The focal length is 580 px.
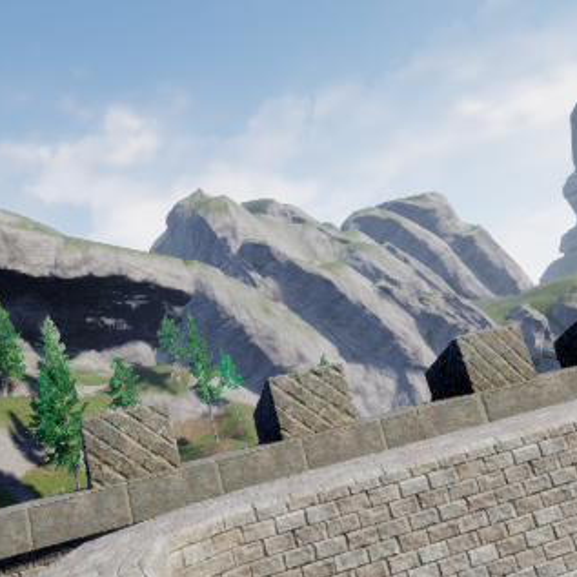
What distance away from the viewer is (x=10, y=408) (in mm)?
66142

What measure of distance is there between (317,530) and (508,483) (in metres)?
1.79

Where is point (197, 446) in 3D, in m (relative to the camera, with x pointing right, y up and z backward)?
(-12.00, -19.84, -73.08)

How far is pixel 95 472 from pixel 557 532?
574 cm

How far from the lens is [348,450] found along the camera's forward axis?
9317mm

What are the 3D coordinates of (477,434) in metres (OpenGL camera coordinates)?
(1.70, -1.37, -6.01)

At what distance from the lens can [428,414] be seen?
32.6 ft

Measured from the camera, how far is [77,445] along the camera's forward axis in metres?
52.3

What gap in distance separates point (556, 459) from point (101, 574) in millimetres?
4121

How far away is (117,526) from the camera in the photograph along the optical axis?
784 centimetres

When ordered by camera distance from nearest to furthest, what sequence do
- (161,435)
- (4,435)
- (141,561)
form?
1. (141,561)
2. (161,435)
3. (4,435)

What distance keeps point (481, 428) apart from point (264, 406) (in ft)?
13.8

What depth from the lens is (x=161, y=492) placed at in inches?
321

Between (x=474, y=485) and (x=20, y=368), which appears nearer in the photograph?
(x=474, y=485)

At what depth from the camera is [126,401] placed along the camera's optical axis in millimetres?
69226

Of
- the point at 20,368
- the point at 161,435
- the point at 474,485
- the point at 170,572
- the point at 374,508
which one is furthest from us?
the point at 20,368

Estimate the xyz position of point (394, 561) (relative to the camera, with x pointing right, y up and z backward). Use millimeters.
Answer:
(767, -2152, -4943)

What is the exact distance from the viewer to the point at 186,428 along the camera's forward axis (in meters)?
78.5

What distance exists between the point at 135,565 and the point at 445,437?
3683 mm

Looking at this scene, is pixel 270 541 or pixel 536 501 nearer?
pixel 270 541

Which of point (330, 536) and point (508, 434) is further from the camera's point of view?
point (508, 434)

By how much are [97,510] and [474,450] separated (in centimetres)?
508

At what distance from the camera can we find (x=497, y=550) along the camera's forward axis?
5291mm
